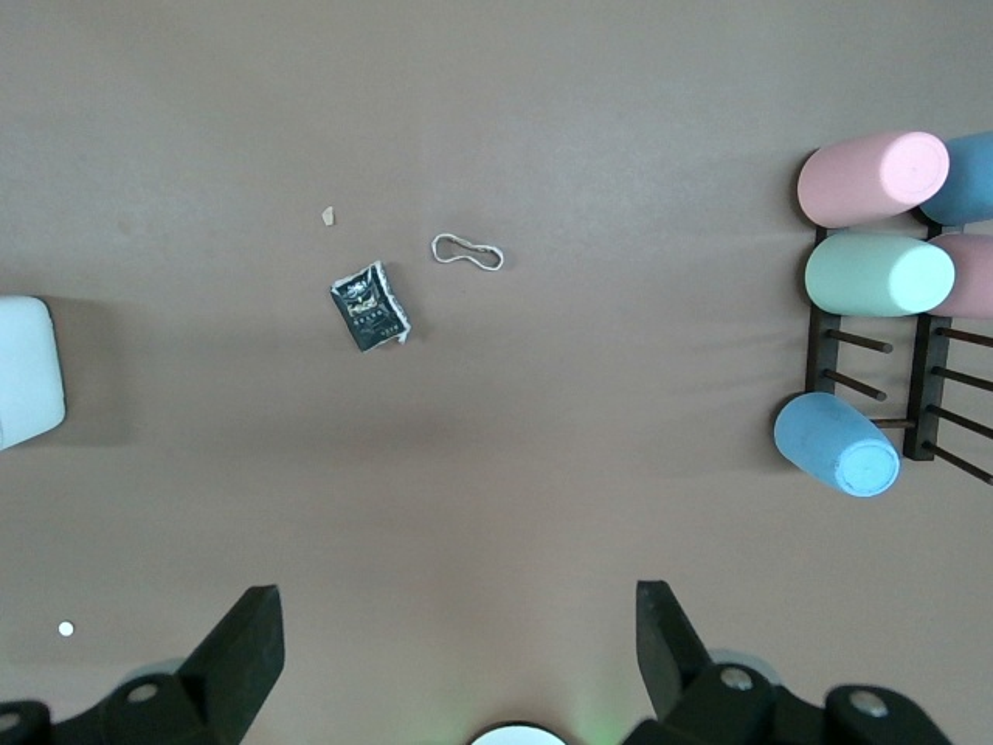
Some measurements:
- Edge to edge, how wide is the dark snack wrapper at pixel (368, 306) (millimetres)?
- 54 mm
